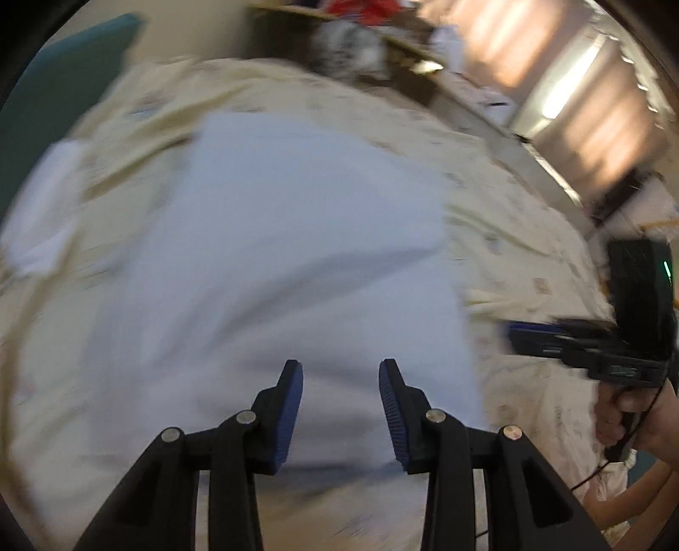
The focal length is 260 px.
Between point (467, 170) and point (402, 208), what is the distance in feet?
1.177

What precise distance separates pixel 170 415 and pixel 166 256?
0.381 feet

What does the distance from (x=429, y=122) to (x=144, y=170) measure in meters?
0.606

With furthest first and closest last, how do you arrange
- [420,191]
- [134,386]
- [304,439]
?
[420,191], [304,439], [134,386]

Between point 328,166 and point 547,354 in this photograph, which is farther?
point 328,166

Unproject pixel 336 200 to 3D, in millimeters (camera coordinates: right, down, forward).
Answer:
(-2, -90, 237)

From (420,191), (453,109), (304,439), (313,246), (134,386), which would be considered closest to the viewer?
(134,386)

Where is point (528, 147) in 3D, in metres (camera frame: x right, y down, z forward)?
(1.402, -1.092, 1.315)

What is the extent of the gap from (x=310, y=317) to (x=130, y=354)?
0.135 m

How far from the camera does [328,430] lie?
0.171 m

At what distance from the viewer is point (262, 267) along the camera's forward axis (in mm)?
192

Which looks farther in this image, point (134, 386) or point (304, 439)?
point (304, 439)

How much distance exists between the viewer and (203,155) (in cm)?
20.5

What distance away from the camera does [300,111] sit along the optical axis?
0.370 metres

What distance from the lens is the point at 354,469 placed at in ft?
0.552

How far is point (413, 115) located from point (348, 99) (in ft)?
0.570

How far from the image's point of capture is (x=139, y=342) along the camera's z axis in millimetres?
136

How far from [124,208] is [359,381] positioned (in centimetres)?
27.4

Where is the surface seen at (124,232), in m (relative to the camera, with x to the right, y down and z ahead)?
(-0.198, -0.058, 0.175)

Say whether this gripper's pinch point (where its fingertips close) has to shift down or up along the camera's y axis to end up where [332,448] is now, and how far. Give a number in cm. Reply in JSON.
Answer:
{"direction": "down", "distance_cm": 7.7}

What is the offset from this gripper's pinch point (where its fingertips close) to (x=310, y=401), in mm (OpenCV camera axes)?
(-20, 40, 42)

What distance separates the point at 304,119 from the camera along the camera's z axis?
364 millimetres

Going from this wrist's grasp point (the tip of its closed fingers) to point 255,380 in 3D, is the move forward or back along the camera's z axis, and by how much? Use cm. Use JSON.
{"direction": "forward", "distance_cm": 3.2}

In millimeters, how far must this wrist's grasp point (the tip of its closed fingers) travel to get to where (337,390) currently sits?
64

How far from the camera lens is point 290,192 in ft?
0.730

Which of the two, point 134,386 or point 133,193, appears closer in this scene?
point 134,386

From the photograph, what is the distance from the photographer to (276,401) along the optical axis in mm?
88
